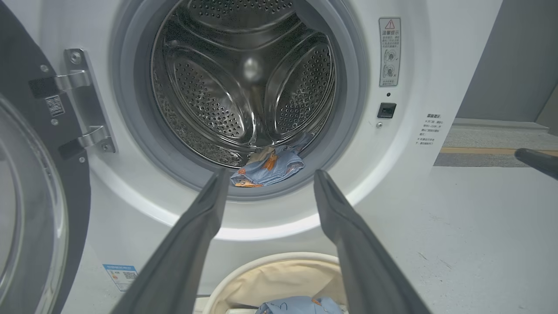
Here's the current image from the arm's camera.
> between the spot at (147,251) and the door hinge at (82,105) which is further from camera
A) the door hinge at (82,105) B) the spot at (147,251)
B
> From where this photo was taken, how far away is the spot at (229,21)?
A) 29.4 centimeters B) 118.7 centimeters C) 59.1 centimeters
C
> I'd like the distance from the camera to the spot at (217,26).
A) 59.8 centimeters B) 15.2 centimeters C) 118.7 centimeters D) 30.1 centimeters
A
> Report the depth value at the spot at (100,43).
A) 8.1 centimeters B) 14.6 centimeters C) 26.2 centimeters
C
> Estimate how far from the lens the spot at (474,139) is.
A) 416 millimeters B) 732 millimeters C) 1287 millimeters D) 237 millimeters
C
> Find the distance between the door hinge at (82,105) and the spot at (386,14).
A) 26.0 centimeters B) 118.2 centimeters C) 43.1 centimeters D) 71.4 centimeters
C
